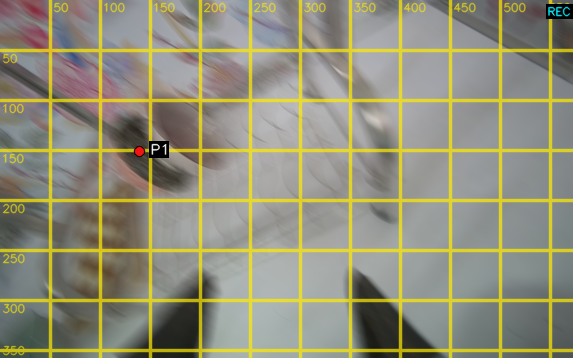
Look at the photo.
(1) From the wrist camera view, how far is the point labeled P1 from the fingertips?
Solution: Around 32.4 centimeters
